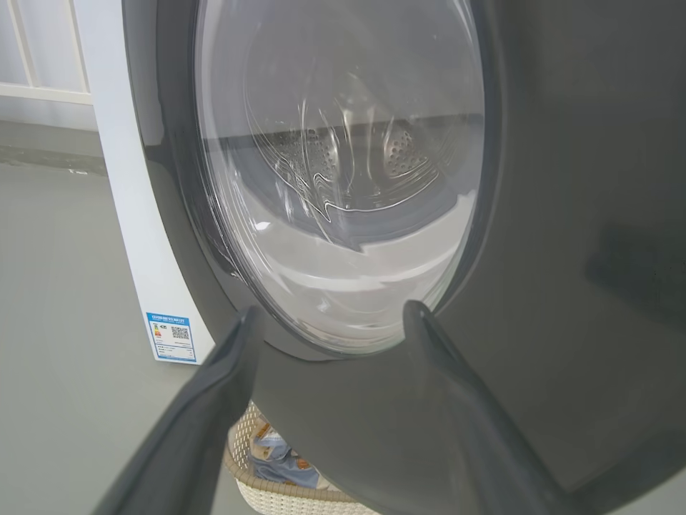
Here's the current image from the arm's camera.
I'd like the distance from the camera to pixel 106,251.
about 86.7 cm

Could you check which is nearer to the camera, pixel 86,443 or pixel 6,85?
pixel 86,443

How much farther from the viewer is pixel 84,302 than pixel 75,365?
about 12.2 cm

